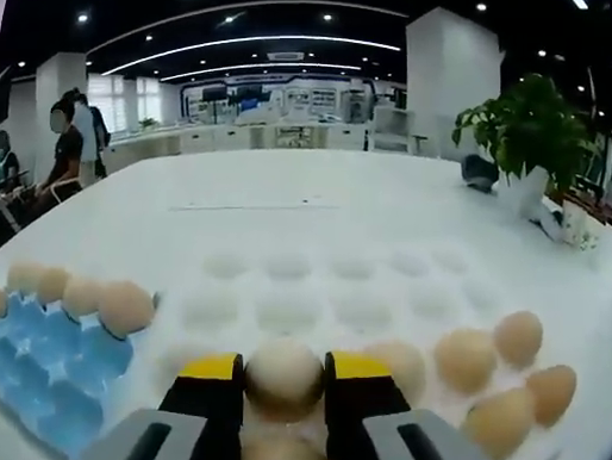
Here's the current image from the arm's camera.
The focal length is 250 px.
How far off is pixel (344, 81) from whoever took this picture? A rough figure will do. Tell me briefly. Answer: The estimated depth of pixel (344, 81) from the camera is 5.06 meters.
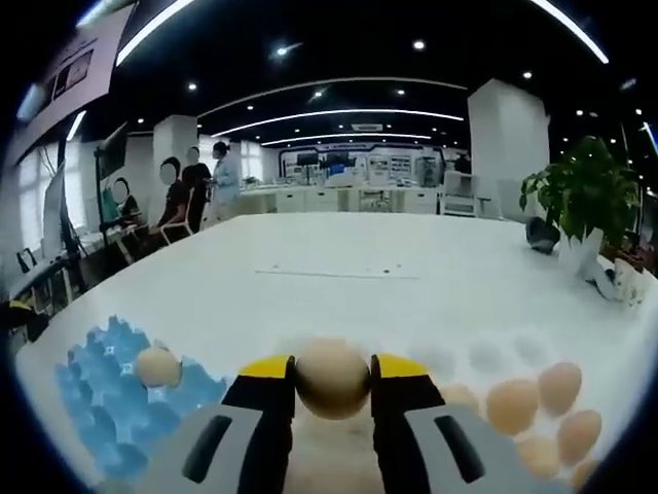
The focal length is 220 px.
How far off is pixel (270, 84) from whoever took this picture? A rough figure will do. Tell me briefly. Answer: The estimated depth of pixel (270, 84) from the camera is 2.99 meters.
